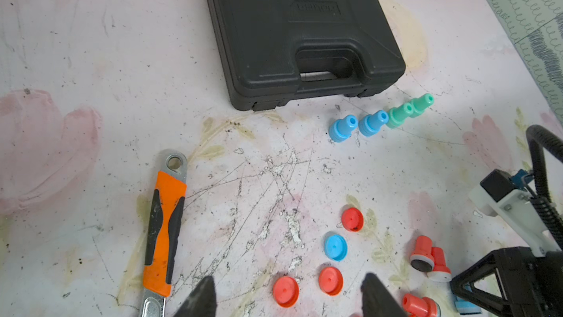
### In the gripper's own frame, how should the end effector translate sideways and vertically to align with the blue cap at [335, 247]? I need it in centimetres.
5.2 cm to the right; 15.1 cm down.

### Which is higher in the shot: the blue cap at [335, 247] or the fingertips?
The blue cap at [335, 247].

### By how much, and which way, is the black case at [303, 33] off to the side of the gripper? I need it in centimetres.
1.7 cm to the right.

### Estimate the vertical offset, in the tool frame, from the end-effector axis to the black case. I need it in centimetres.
5.2 cm up.

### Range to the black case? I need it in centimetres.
30.5 cm.

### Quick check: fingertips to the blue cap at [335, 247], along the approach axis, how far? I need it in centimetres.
15.6 cm.

